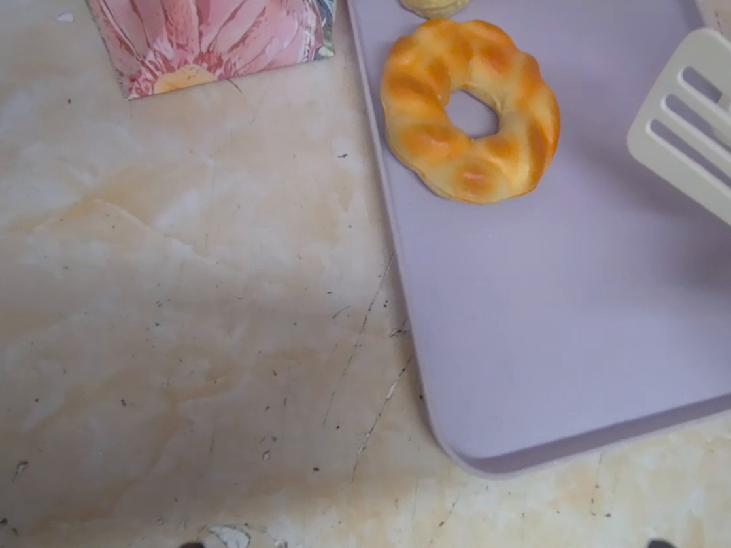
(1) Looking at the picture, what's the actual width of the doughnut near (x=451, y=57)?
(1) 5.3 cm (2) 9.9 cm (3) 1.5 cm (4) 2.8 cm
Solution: 2
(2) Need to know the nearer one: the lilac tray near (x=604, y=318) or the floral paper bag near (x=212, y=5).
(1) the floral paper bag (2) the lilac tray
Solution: 1
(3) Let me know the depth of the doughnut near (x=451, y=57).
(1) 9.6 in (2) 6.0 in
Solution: 1
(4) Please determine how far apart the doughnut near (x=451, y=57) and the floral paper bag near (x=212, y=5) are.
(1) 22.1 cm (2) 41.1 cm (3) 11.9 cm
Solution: 3
